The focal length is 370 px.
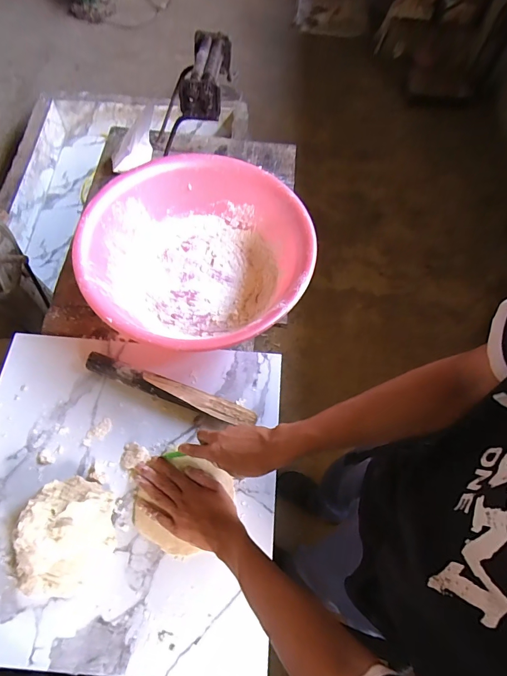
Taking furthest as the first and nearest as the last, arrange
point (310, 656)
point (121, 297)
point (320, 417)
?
point (121, 297) → point (320, 417) → point (310, 656)

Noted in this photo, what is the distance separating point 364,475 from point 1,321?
0.980 meters

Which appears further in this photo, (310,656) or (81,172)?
(81,172)

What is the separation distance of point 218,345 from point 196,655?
0.435 m

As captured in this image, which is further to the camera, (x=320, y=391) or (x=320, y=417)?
(x=320, y=391)

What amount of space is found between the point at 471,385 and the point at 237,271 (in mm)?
513

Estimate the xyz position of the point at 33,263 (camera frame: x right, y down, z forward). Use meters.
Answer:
(-1.016, -0.338, 1.711)

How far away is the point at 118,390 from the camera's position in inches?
24.67

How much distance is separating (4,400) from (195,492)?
37.5cm

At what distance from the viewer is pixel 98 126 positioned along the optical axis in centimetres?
207.4

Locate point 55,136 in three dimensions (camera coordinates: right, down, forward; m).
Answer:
(-1.058, -1.069, 2.047)

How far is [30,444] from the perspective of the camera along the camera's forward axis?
58.8cm

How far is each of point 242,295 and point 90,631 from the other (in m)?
0.602

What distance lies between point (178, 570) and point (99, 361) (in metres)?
0.356

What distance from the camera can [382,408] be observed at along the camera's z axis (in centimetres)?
41.9

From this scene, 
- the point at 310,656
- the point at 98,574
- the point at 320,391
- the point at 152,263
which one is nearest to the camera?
the point at 310,656

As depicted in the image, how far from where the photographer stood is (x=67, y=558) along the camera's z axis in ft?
1.512

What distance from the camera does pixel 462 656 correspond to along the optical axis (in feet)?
0.727

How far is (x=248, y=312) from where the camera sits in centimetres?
73.0

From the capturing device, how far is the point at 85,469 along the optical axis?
0.568 m

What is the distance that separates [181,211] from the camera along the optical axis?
2.642 ft

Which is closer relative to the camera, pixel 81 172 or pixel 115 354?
pixel 115 354

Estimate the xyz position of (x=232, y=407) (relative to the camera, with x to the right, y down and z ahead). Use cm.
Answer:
(-3.4, 11.8, 60.9)
